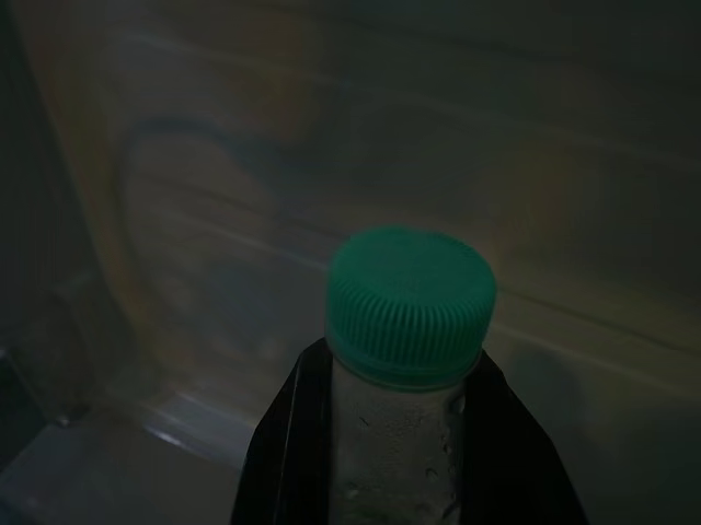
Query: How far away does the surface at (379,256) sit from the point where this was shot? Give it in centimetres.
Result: 7.3 centimetres.
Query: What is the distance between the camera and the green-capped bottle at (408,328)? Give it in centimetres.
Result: 6.8 centimetres.
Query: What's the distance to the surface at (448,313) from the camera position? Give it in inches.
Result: 2.7 inches.
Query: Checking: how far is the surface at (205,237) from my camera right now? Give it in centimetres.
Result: 23.2 centimetres.
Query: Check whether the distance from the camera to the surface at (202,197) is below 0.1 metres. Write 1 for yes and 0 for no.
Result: 0
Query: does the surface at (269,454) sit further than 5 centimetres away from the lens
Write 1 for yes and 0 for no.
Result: 1
